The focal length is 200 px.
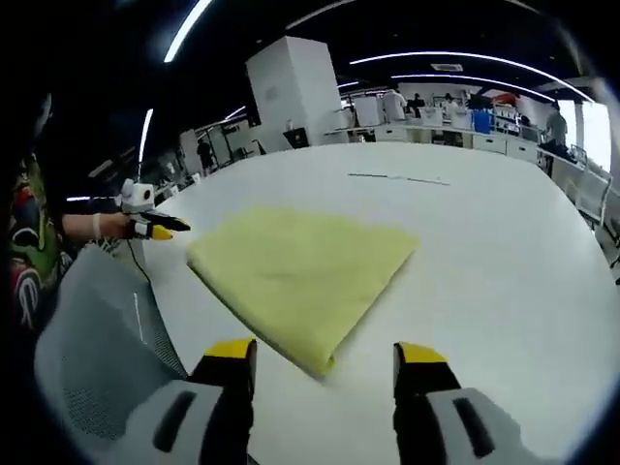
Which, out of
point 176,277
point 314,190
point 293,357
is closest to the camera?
point 293,357

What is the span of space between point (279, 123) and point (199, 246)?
3003 mm

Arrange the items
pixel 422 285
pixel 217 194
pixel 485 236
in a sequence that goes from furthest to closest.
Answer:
pixel 217 194 > pixel 485 236 > pixel 422 285

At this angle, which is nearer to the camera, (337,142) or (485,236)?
(485,236)

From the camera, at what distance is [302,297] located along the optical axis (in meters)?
0.21

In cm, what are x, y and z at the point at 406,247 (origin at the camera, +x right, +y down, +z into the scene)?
(11.1, 0.3, 24.8)

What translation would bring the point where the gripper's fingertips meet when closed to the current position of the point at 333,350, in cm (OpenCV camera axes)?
(-0.1, 3.3, 2.8)

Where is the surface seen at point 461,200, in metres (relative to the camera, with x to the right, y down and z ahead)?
(0.283, -0.091, 0.333)

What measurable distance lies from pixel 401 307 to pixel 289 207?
32.1 cm

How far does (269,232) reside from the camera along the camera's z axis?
0.35 metres

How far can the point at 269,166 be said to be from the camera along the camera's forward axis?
38.85 inches

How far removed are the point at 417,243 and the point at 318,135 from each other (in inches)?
112.99

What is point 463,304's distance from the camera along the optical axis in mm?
161

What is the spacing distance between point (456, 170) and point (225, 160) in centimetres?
615.2

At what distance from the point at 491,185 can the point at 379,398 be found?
0.54 m

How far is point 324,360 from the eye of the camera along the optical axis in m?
0.15

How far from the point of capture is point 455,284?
0.18 m

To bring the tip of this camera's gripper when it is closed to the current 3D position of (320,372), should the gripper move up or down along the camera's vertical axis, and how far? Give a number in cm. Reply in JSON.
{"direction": "down", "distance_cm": 4.8}

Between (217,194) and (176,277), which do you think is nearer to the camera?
(176,277)

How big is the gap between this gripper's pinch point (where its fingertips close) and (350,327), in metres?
0.05

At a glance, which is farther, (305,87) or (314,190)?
(305,87)

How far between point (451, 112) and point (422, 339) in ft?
8.21

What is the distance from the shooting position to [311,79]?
7.356ft

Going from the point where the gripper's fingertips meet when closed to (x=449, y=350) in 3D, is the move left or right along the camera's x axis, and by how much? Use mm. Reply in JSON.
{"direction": "right", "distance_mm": 96}

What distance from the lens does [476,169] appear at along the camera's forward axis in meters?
0.48

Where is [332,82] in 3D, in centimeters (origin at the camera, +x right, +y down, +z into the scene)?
(18.8, -263.9, 253.3)

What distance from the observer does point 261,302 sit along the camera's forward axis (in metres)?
0.22
